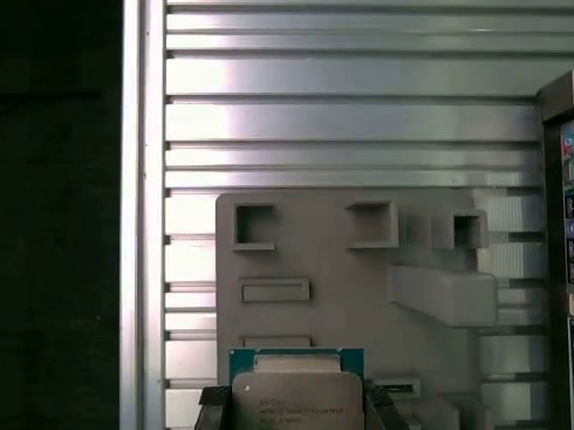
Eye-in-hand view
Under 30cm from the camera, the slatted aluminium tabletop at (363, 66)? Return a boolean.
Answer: false
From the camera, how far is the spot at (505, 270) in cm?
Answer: 40.3
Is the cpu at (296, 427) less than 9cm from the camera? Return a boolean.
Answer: false
